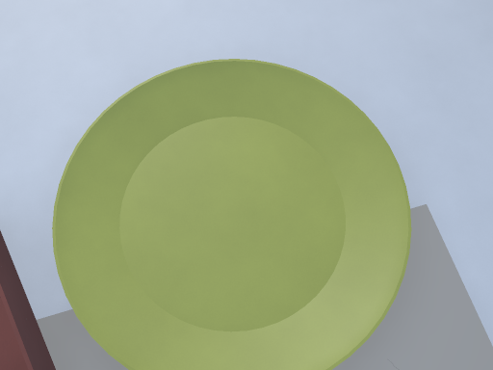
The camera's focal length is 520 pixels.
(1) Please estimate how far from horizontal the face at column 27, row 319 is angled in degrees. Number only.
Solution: 90
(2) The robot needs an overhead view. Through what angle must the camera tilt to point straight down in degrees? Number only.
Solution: 22
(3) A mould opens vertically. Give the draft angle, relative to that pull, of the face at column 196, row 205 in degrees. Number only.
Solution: 90
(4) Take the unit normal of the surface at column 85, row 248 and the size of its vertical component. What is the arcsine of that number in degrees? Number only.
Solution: 67
